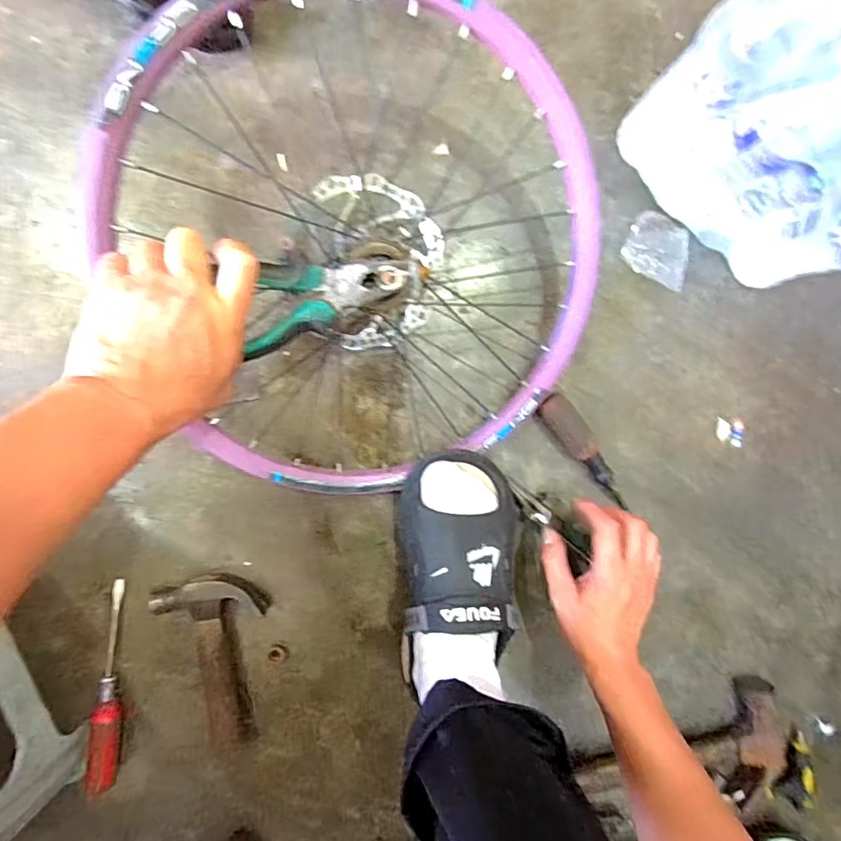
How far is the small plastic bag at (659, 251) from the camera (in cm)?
51.5
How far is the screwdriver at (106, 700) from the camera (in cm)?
48.3
